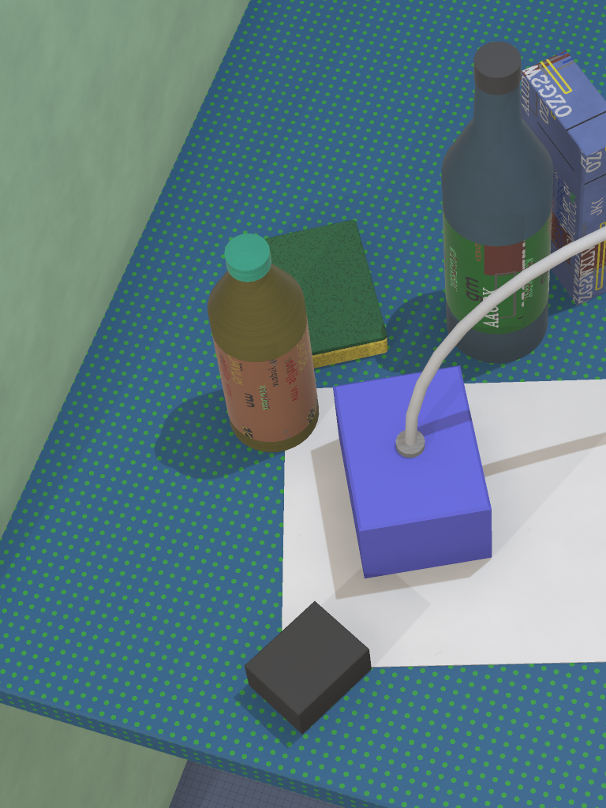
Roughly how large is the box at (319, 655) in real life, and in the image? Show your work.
Real size ≈ 7.2 cm
Edges: (270, 703), (347, 630)
Apparent size = √((347 − 270)² + (703 − 630)²) = 106 px
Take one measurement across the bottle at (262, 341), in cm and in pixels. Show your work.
Real size ≈ 6.5 cm
Edges: (216, 351), (309, 333)
Apparent size = √((309 − 216)² + (351 − 333)²) = 95 px
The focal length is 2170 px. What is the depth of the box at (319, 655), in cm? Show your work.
Distance = focal length × real size ÷ apparent size = 2170 × 7.2 ÷ 106 = 147.4 cm
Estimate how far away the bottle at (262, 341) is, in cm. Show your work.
Distance = focal length × real size ÷ apparent size = 2170 × 6.5 ÷ 95 = 148.5 cm
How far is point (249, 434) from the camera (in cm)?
157.7
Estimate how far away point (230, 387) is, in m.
1.533
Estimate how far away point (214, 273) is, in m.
1.680
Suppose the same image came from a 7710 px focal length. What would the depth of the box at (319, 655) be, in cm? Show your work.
Distance = focal length × real size ÷ apparent size = 7710 × 7.2 ÷ 106 = 523.7 cm
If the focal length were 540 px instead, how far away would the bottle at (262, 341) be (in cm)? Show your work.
Distance = focal length × real size ÷ apparent size = 540 × 6.5 ÷ 95 = 36.9 cm
